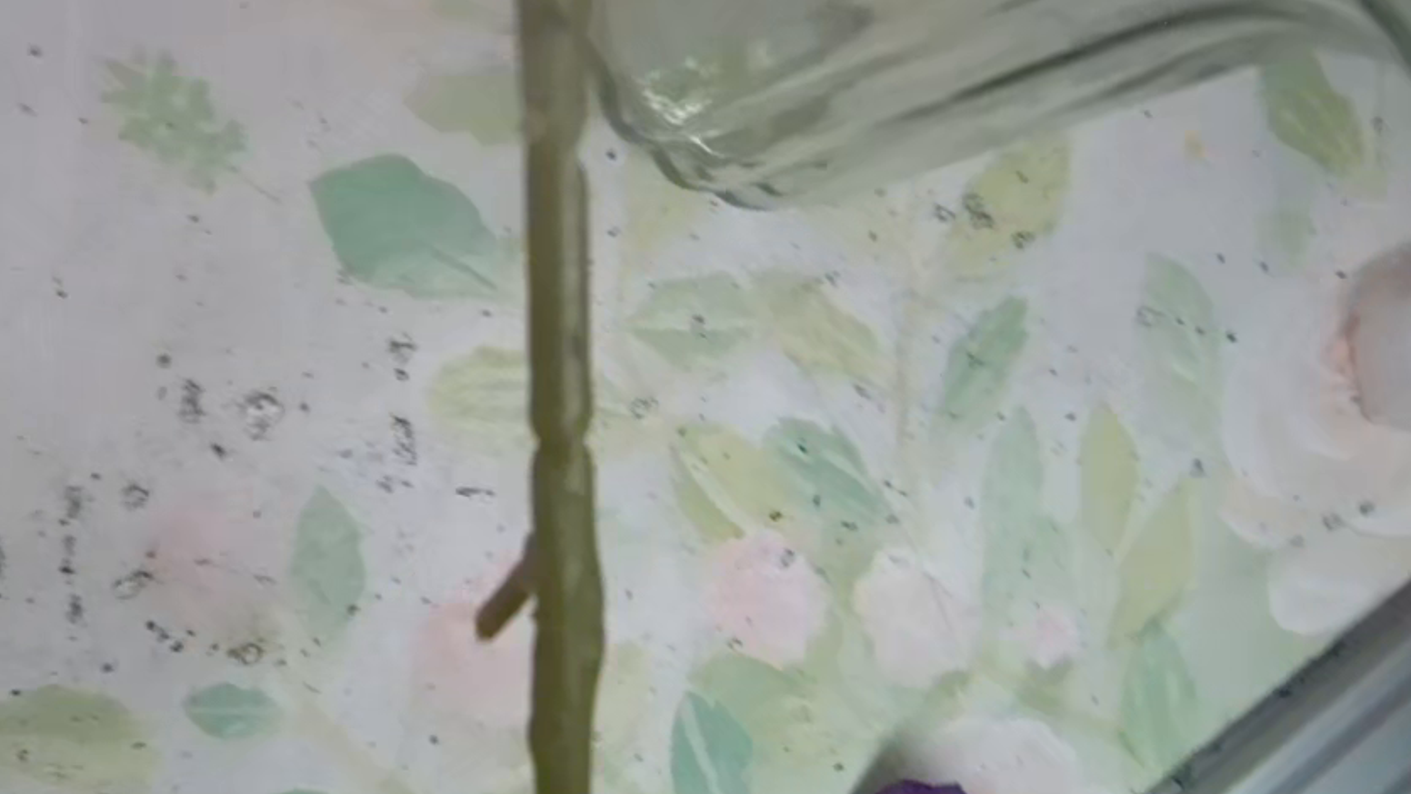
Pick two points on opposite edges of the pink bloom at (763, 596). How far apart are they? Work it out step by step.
Physical span ≈ 4.0 cm
Edges: (712, 550), (812, 641)
Span in pixels = sqrt((812 - 712)^2 + (641 - 550)^2) = 135 px
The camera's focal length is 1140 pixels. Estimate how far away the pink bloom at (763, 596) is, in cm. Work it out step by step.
Depth = focal length * physical span / span in pixels = 1140 * 4.0 / 135 = 33.8 cm
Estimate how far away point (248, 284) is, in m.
0.276
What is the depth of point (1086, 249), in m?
0.344
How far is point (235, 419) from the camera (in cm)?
27.7
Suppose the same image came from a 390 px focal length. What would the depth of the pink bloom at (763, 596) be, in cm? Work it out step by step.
Depth = focal length * physical span / span in pixels = 390 * 4.0 / 135 = 11.6 cm
